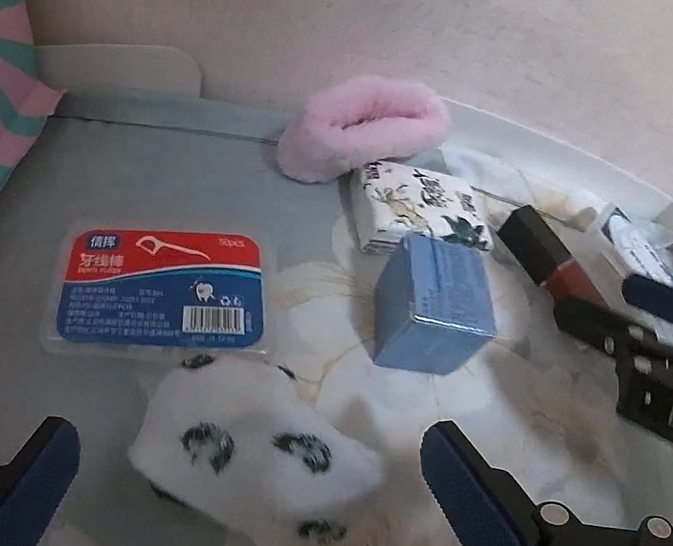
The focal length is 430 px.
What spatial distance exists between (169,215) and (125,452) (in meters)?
0.12

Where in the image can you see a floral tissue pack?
(419, 209)

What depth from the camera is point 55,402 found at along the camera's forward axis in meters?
0.13

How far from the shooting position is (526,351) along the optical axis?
212 millimetres

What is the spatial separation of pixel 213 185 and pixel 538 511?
0.20 m

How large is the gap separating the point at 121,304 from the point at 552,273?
22.4 cm

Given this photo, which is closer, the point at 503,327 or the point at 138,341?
the point at 138,341

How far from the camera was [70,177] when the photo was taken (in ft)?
0.64

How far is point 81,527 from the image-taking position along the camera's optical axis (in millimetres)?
105

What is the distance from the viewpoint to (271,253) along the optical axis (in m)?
0.20

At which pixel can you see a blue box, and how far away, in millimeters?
(433, 303), 160 millimeters

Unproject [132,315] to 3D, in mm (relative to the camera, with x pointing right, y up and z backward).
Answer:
(-76, -15, -148)

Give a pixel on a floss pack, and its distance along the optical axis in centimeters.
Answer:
(161, 296), 15.5 centimeters

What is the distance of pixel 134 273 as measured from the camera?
0.16 m

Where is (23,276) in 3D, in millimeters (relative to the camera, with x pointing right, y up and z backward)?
(-137, 2, -154)

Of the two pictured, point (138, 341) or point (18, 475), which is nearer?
point (18, 475)

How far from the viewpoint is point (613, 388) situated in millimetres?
220

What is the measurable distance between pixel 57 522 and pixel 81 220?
0.14 meters

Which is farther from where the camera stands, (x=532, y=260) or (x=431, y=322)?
(x=532, y=260)

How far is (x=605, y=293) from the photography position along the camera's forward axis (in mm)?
259

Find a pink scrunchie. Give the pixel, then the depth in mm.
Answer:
[364, 129], 216 mm
